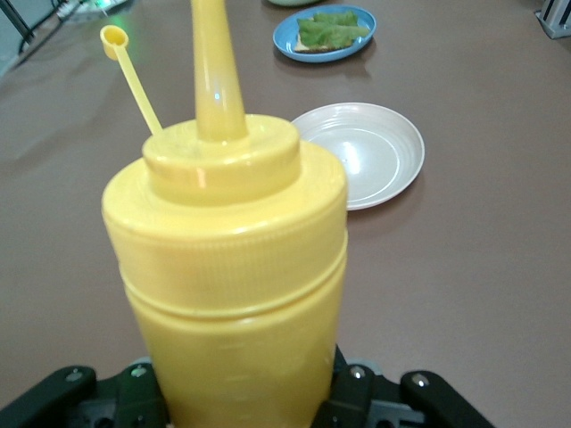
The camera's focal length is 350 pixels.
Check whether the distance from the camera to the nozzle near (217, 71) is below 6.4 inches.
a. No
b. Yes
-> b
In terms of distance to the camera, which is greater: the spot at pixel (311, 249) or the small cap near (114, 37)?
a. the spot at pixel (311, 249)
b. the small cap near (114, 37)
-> b
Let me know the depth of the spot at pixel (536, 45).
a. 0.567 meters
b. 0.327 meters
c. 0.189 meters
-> a
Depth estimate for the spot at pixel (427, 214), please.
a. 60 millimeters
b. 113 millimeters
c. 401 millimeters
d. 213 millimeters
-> c
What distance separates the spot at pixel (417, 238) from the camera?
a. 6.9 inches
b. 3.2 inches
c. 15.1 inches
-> c
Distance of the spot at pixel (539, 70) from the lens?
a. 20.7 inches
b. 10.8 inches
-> a
